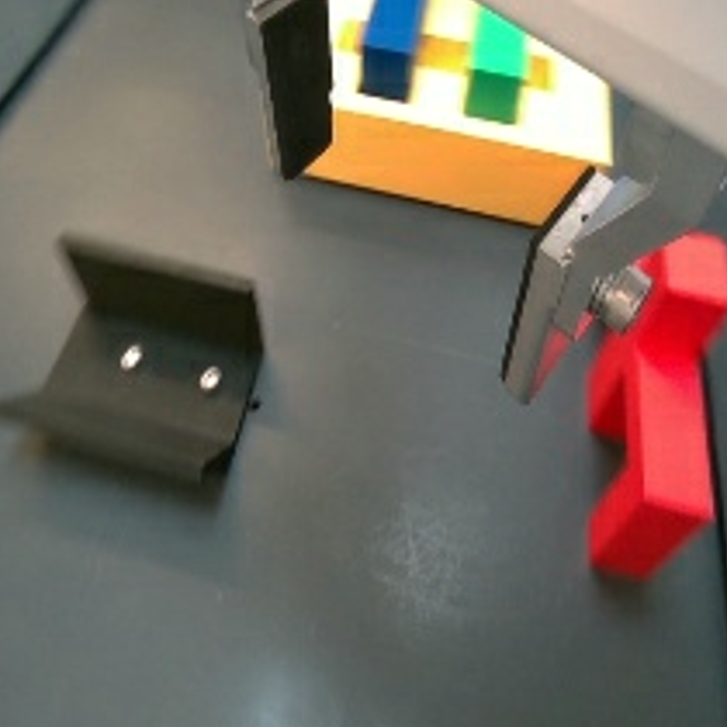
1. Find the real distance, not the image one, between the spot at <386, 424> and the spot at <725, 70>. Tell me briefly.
Just about 10.5 inches.
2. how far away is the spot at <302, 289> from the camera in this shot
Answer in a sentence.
I'd estimate 14.3 inches.
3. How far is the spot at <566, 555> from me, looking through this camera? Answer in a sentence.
The depth is 11.4 inches.
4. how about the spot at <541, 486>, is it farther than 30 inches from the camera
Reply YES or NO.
NO
